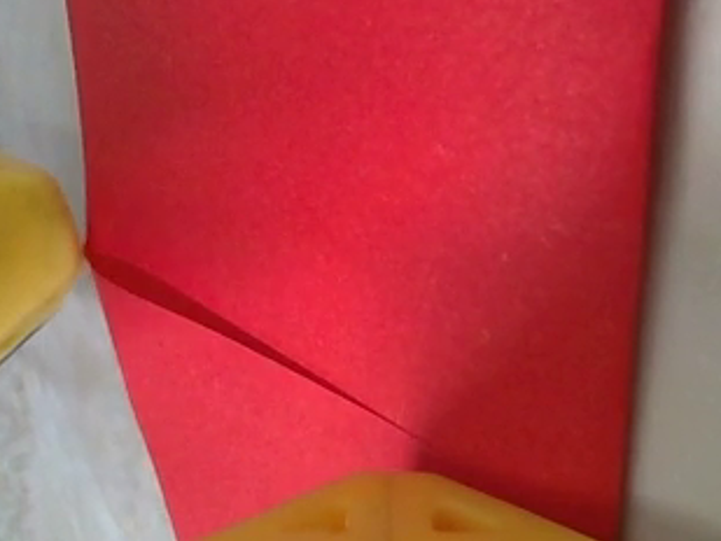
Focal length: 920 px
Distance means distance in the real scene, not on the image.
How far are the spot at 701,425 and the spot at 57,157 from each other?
The spot at 701,425 and the spot at 57,157 are 0.165 meters apart.
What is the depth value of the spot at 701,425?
In this image, the depth of the spot at 701,425 is roughly 0.073 meters.
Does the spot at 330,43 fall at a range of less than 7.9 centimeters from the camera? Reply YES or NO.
NO
